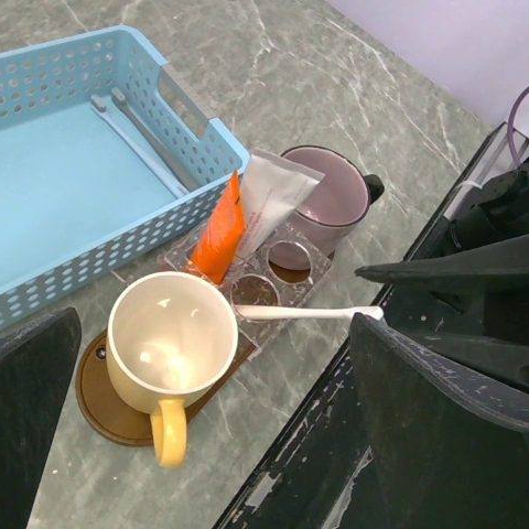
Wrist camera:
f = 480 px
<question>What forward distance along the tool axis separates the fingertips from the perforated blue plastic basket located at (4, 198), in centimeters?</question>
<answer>24.7</answer>
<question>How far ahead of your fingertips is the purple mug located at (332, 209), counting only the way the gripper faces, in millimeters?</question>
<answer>241</answer>
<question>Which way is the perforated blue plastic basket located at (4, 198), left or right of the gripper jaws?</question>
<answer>left</answer>
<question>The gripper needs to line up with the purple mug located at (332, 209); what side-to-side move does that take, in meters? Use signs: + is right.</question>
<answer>+0.096</answer>
